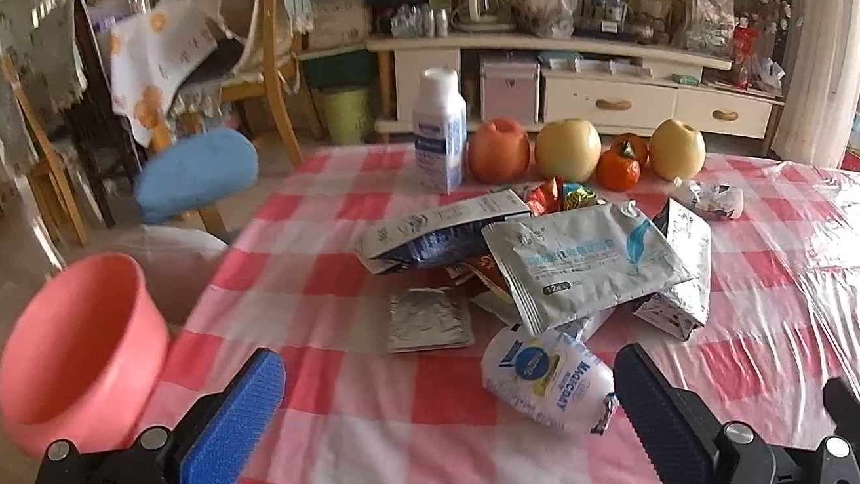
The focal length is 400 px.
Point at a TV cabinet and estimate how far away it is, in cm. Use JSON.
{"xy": [581, 85], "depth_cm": 136.5}
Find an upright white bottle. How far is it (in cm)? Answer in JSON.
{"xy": [442, 138], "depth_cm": 41.5}
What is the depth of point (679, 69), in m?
1.33
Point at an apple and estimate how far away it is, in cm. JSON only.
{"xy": [497, 149], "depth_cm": 43.9}
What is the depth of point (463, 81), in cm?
143.3
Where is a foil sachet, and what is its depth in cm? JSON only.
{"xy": [428, 319], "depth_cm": 29.6}
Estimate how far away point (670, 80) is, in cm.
133.7
